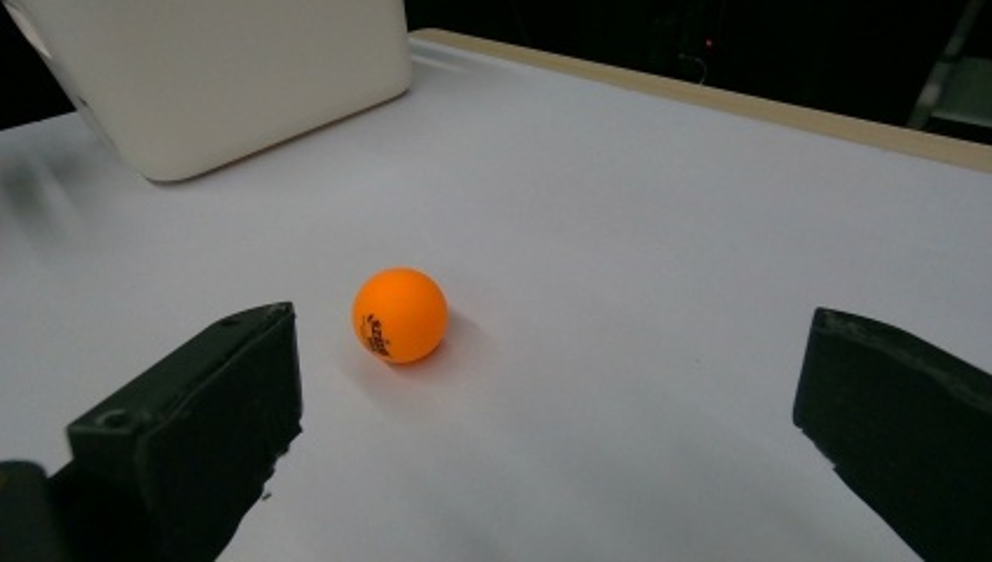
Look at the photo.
(1) teleop here, will the orange ball at <401, 305> fit between the pads at 0.83 inches open?
Solution: No
